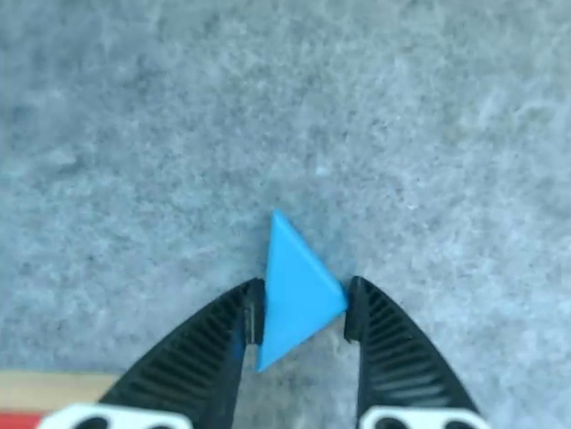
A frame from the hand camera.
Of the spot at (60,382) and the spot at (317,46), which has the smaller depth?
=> spot at (317,46)
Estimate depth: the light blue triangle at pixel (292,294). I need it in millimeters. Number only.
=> 111
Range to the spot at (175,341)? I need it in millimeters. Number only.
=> 93
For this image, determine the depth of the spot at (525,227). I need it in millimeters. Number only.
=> 114
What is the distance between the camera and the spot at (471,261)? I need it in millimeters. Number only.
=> 117
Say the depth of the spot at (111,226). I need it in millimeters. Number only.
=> 123
